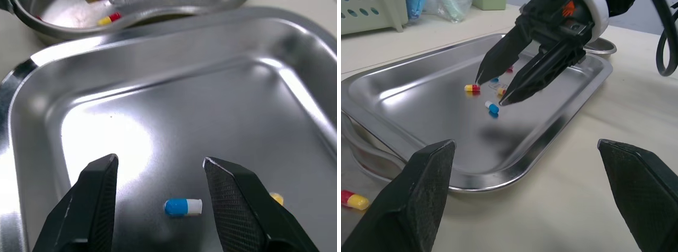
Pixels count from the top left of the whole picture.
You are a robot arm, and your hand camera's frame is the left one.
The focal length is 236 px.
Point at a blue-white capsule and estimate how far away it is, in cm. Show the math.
Pixel: (183, 206)
Edges: (163, 207), (201, 207)
Apparent span = 201 − 163 = 38 px
Physical span ≈ 2.0 cm
Depth = focal length × physical span / apparent span = 236 × 2.0 / 38 = 12.4 cm
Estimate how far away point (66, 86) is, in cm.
14.6
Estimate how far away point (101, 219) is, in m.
0.066
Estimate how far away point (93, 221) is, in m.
0.061
